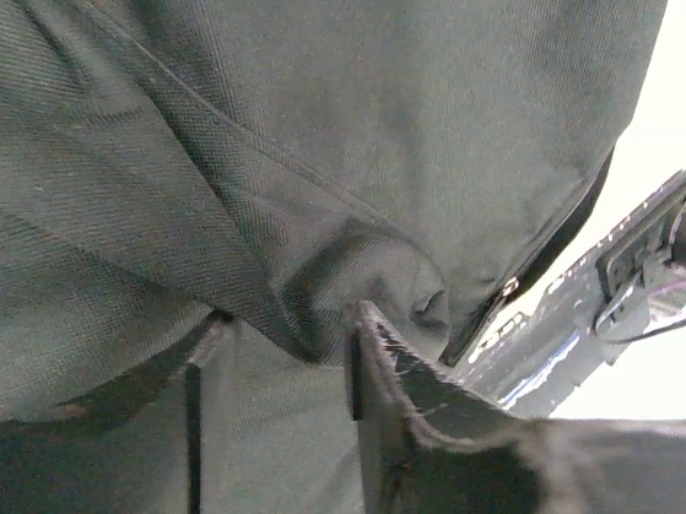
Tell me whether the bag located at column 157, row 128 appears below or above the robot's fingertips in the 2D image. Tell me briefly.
In the 2D image, the bag located at column 157, row 128 is above the robot's fingertips.

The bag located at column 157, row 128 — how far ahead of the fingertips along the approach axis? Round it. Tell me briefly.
About 4 cm, forward only.

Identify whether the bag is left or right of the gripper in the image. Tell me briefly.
Hmm, left.

